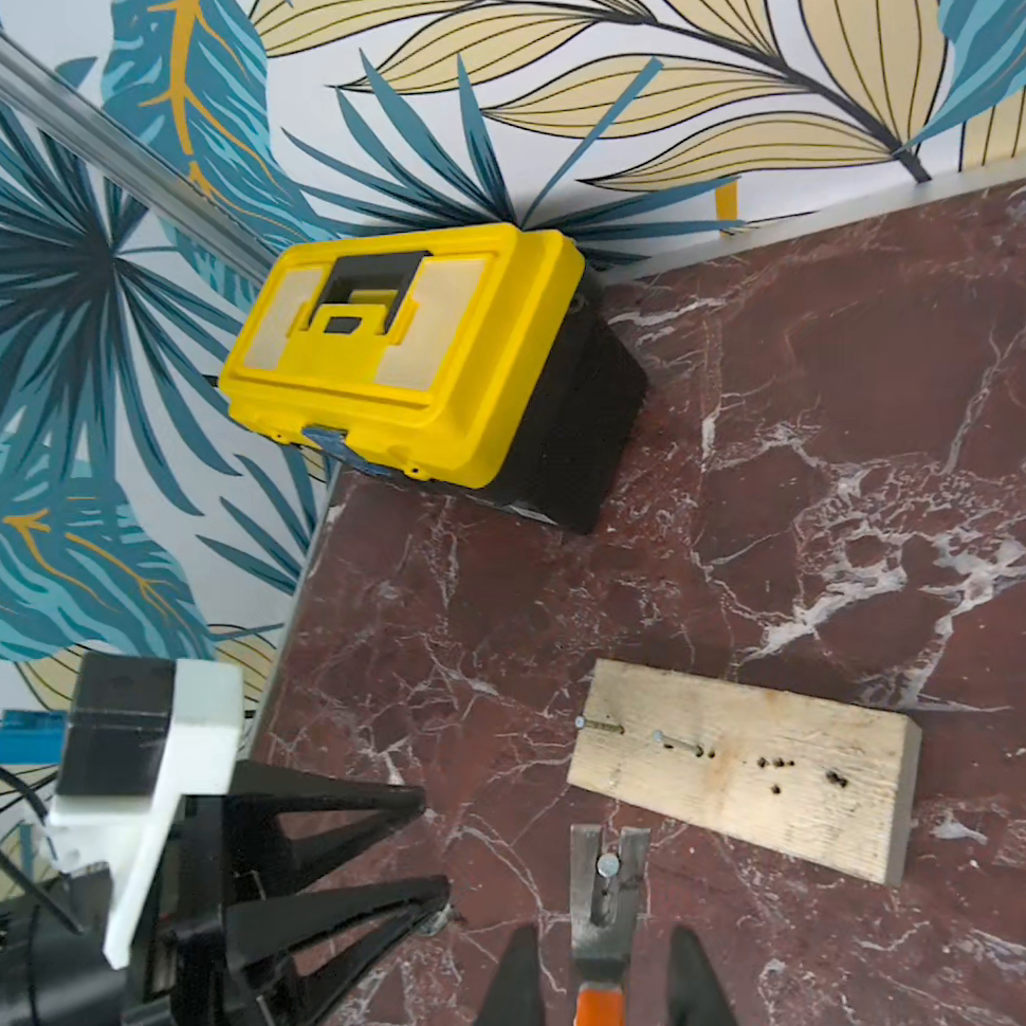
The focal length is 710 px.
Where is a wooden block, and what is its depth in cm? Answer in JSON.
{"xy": [797, 780], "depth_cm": 38.8}
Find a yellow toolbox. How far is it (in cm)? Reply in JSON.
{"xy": [429, 356], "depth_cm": 47.1}
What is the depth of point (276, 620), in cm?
84.4
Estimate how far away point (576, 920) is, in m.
0.095
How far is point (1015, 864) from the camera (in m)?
0.356
